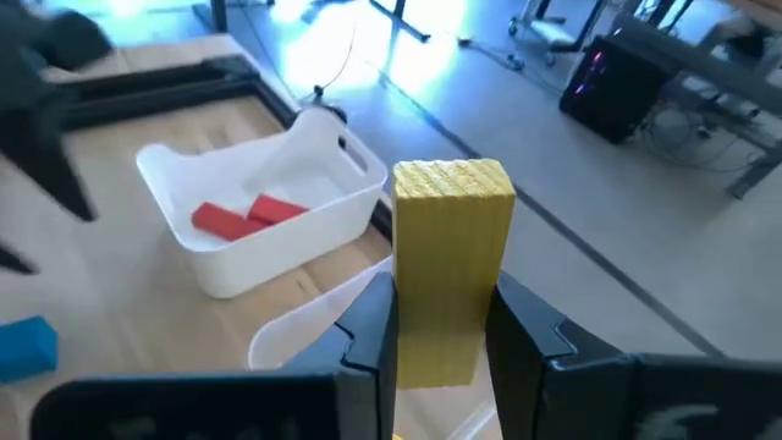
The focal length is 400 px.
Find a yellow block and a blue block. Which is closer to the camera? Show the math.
Yellow block: at (455, 196), depth: about 7.9 cm
Blue block: at (28, 336), depth: about 27.4 cm
Compare the depths: 7.9 < 27.4
Answer: yellow block
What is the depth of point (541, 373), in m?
0.062
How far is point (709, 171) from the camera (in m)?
2.480
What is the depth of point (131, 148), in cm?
45.3
